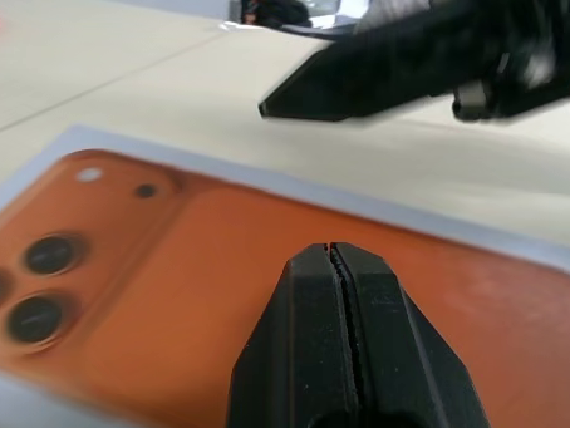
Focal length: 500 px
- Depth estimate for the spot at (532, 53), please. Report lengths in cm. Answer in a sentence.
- The camera sees the spot at (532, 53) at a depth of 15.2 cm.
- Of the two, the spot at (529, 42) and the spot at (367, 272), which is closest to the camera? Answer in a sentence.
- Between the spot at (529, 42) and the spot at (367, 272), the one more in the foreground is the spot at (367, 272).
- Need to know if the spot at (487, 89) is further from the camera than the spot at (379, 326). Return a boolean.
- true
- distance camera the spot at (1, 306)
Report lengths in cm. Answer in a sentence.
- The z-distance from the camera to the spot at (1, 306) is 11.6 cm.
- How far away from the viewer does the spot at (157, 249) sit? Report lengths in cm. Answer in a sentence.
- The photo places the spot at (157, 249) at a depth of 13.1 cm.
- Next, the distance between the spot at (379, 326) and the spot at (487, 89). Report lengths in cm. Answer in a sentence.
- The straight-line distance between the spot at (379, 326) and the spot at (487, 89) is 12.7 cm.
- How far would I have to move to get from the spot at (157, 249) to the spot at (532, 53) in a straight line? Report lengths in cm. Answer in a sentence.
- The 3D distance between the spot at (157, 249) and the spot at (532, 53) comes to 12.7 cm.
